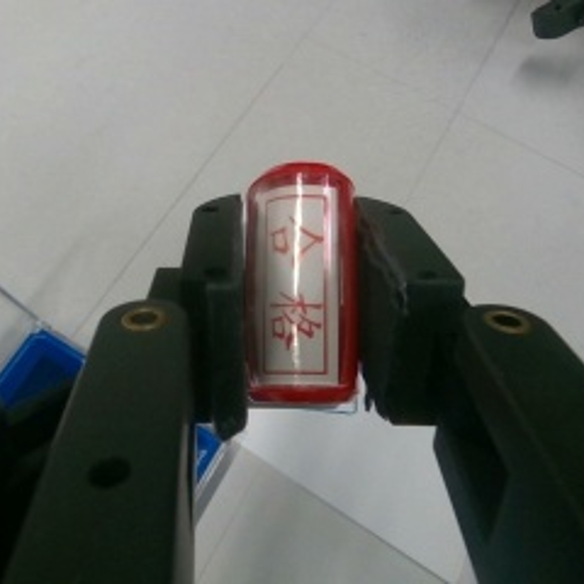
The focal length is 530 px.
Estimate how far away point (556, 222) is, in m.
0.256
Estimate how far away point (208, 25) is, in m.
0.286
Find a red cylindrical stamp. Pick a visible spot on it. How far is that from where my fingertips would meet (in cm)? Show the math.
Where the fingertips would meet: at (283, 269), depth ~ 10.8 cm
Red cylindrical stamp: at (300, 261), depth ~ 10.2 cm
Ahead = object depth - fingertip depth = 10.2 - 10.8 = -0.6 cm
Right of the fingertips ~ 0.3 cm
Down from the fingertips ~ -0.1 cm
Straight-line distance = sqrt(ahead**2 + right**2 + down**2) = sqrt((-0.6)**2 + 0.3**2 + (-0.1)**2) = 0.7 cm
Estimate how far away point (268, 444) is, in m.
0.206
